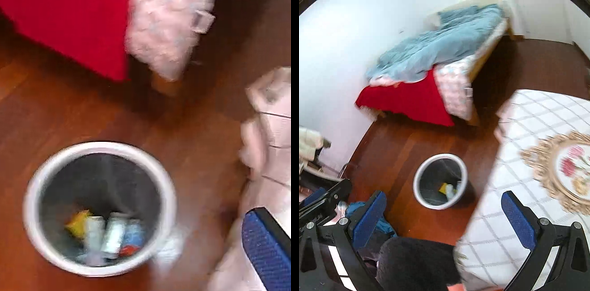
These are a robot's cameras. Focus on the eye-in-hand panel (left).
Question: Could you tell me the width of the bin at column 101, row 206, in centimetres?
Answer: 25.4

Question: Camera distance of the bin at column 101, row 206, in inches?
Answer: 28.1

